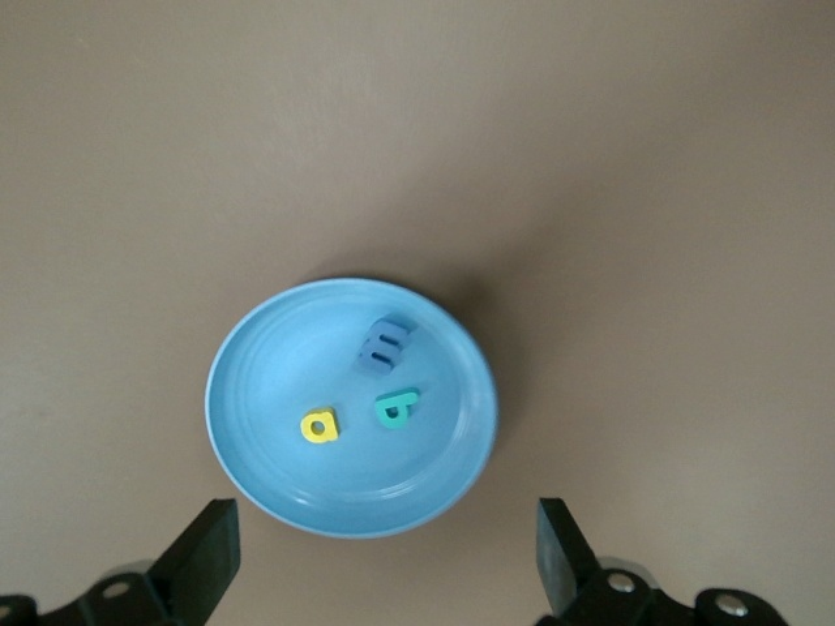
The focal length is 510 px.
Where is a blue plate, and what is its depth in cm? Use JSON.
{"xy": [375, 481], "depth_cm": 38.4}
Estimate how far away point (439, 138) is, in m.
0.316
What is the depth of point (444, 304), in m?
0.349
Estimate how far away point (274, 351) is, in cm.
35.0
